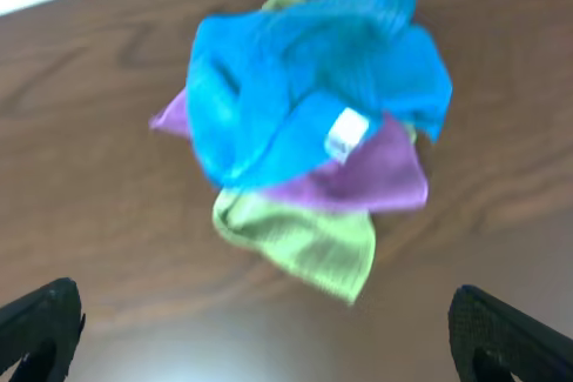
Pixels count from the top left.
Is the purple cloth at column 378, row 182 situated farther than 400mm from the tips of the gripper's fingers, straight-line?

no

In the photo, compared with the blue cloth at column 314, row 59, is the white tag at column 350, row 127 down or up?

down

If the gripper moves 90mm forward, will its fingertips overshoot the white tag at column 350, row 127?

no

